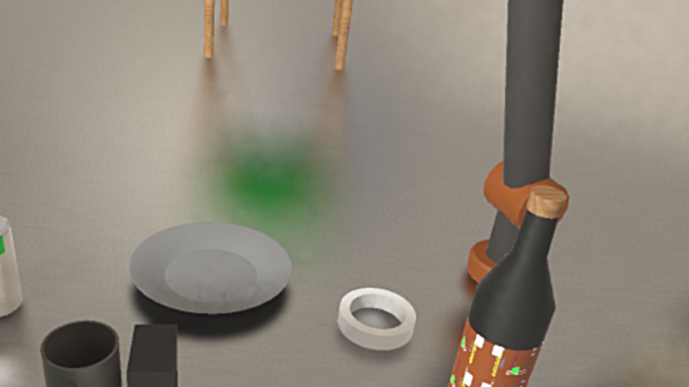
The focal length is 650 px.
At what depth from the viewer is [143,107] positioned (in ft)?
4.811

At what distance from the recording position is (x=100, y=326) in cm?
65.8

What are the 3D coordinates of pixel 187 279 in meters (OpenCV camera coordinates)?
(-0.225, 0.123, 0.899)

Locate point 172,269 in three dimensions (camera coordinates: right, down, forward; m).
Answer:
(-0.251, 0.111, 0.916)

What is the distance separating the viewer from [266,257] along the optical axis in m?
0.962

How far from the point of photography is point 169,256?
941 millimetres

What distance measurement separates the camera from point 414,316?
86.1 centimetres

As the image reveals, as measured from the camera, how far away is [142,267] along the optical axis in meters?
0.890

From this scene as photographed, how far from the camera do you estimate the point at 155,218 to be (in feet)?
3.421

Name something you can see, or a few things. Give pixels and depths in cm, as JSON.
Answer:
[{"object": "bottle", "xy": [504, 335], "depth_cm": 62.2}]

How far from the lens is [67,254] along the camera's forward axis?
92.1 cm
